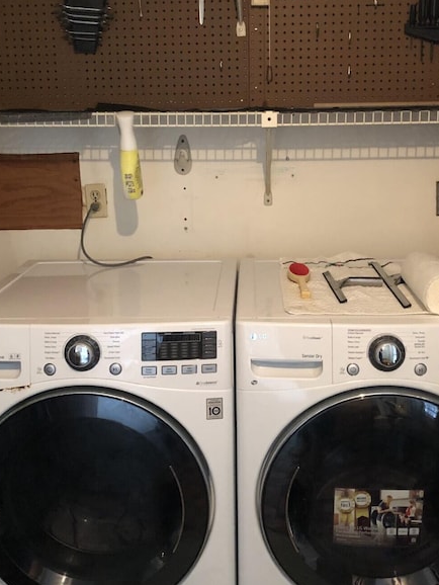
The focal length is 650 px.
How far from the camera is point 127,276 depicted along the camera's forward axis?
189 cm

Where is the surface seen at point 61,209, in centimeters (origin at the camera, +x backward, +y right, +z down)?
(-213, -52, -27)

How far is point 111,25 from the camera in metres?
1.96

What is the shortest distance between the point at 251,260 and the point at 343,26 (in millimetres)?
768

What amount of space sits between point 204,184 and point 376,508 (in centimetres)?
108

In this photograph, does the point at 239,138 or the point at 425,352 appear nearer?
the point at 425,352

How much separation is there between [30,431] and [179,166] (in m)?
0.95

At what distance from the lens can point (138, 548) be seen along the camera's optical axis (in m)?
1.62

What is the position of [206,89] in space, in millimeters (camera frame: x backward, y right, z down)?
(-1998, -40, -634)

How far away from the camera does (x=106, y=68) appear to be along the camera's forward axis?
6.53 ft

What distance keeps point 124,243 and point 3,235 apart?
0.41 meters

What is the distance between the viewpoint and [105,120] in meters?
1.93

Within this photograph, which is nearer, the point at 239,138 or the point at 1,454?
the point at 1,454

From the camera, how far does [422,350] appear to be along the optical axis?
1473mm

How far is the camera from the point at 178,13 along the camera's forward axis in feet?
6.37

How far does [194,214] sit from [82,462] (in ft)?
2.88

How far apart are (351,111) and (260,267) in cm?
52

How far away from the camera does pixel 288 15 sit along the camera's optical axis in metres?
1.93

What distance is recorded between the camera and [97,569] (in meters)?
1.64

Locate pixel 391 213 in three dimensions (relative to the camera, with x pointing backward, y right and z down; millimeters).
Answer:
(-2079, 556, -256)
